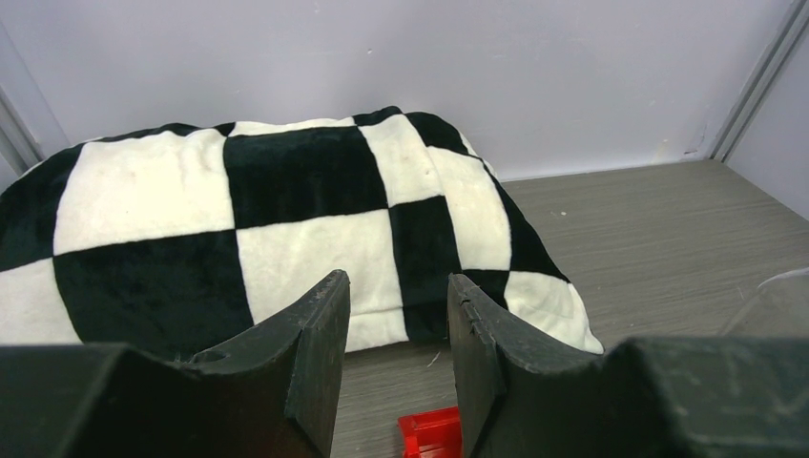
Measured from the camera, the pillow near 238,219 is 37.9 cm away.
The side-to-side move that centers the gripper on the pillow near 238,219 is 14.9 cm to the left.
